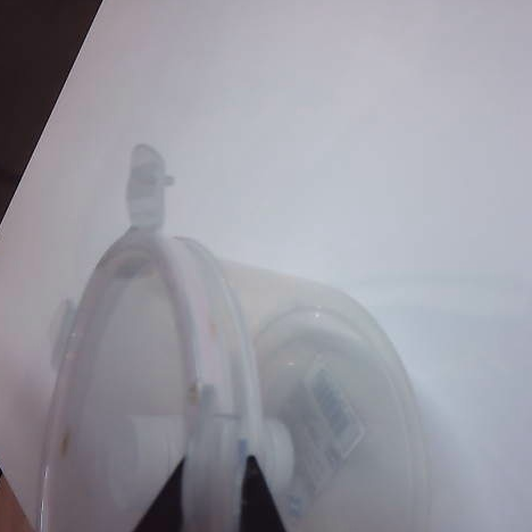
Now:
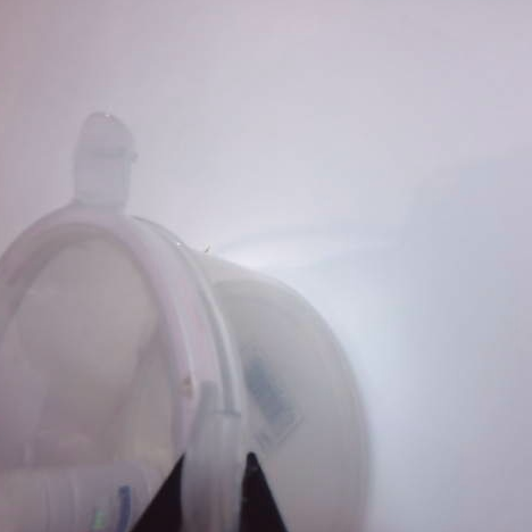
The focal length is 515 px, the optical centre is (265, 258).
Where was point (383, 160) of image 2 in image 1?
[498, 242]
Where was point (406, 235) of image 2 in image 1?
[519, 317]
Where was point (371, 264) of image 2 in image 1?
[480, 340]
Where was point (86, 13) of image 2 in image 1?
[197, 69]
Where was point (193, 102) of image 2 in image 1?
[300, 163]
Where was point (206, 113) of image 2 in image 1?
[313, 174]
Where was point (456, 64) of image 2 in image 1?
out of view
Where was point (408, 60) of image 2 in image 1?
[528, 152]
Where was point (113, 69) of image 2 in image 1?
[220, 123]
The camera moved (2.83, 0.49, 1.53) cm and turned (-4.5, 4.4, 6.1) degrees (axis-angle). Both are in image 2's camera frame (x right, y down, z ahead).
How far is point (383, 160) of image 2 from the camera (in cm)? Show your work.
Match in image 1: (498, 242)
Lens distortion: small
Corrected for the turn = (498, 242) rotated by (4.5, -4.4, -6.1) degrees = (448, 180)
Shift in x = 448 - 383 = 65 px
Pixels from centre = 448 - 265 = 183 px
Depth = (focal length * move right - pixels from centre * move ahead) / shift = (515 * 2.83 - 183 * 1.53) / 65 = (1457.45 - 279.99) / 65 = 1177.46 / 65 = 18.1 cm
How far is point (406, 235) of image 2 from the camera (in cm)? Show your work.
Match in image 1: (519, 317)
Lens distortion: small
Corrected for the turn = (519, 317) rotated by (4.5, -4.4, -6.1) degrees = (473, 251)
Shift in x = 473 - 406 = 67 px
Pixels from centre = 473 - 265 = 208 px
Depth = (focal length * move right - pixels from centre * move ahead) / shift = (515 * 2.83 - 208 * 1.53) / 67 = (1457.45 - 318.24) / 67 = 1139.21 / 67 = 17.0 cm
